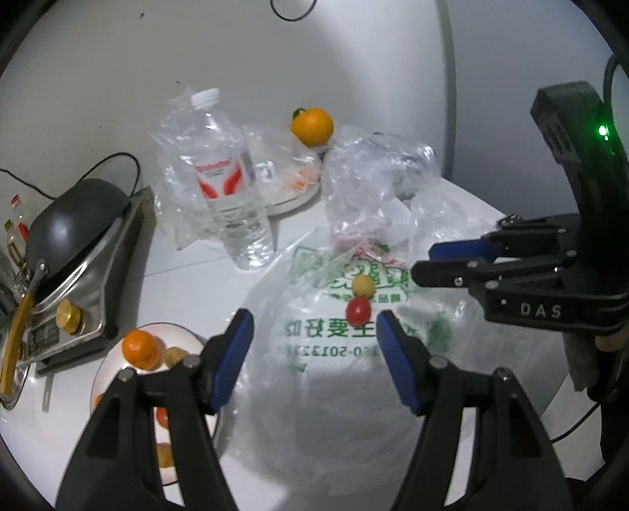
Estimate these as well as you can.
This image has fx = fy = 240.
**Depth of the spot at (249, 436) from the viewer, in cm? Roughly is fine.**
15 cm.

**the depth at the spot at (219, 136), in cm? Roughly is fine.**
Looks like 21 cm.

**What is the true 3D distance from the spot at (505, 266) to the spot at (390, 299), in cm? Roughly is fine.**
16 cm or so.

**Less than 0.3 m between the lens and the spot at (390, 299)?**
Yes

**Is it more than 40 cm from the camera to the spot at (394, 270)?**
No

